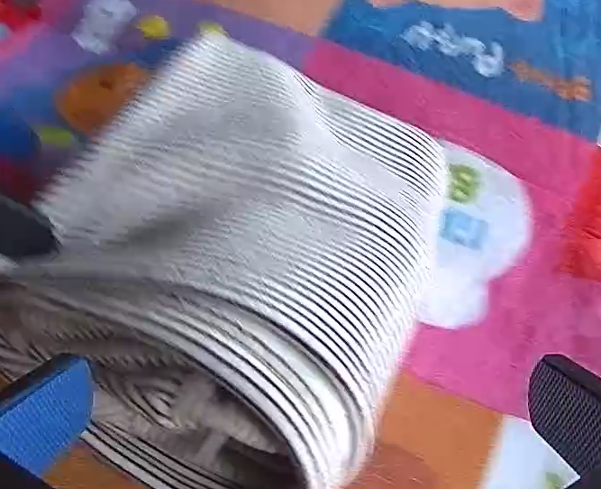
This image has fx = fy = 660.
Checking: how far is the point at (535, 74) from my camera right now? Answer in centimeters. 39.8 centimetres.
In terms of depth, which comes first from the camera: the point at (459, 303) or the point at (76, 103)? The point at (459, 303).
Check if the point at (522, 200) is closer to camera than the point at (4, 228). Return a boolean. False
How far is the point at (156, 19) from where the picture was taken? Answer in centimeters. 45.4 centimetres.
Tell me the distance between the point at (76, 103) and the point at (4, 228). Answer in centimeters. 21.9 centimetres.
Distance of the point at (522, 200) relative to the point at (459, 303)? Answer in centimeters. 8.8 centimetres.
